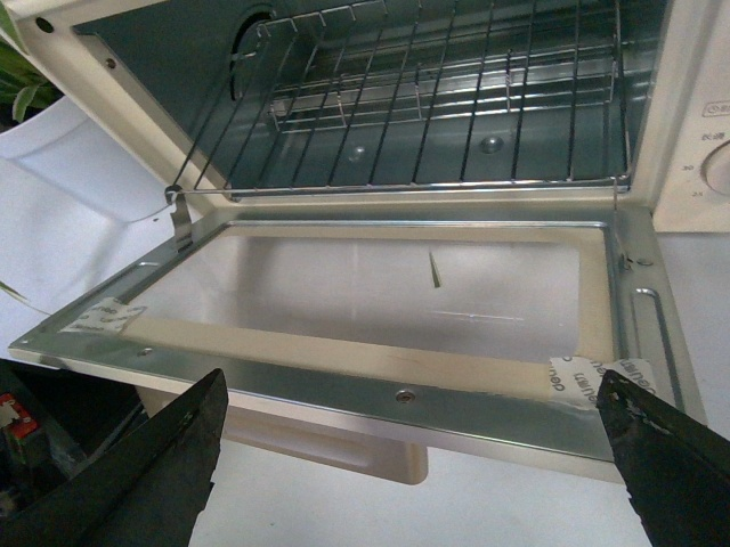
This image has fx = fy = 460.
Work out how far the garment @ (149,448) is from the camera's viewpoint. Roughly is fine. not found
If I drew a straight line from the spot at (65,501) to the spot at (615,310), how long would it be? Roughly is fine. about 19cm
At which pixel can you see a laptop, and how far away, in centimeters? no laptop in this image
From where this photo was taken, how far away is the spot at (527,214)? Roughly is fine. about 24cm
